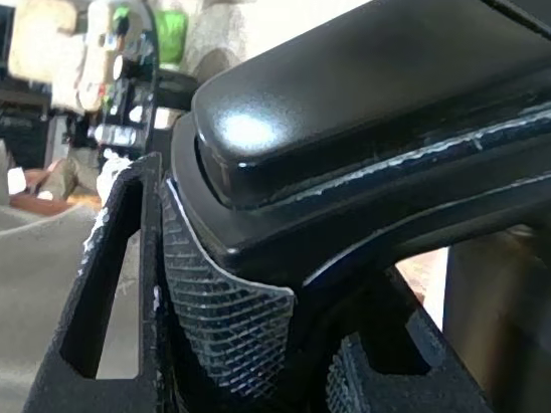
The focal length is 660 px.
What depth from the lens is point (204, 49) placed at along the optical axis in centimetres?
308.4

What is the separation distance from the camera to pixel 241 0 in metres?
2.77

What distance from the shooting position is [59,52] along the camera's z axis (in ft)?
12.35

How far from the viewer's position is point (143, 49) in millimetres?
2676

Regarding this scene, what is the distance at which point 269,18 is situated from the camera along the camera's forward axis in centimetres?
254.2

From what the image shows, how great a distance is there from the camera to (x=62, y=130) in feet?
15.10

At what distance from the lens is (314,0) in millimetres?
2271
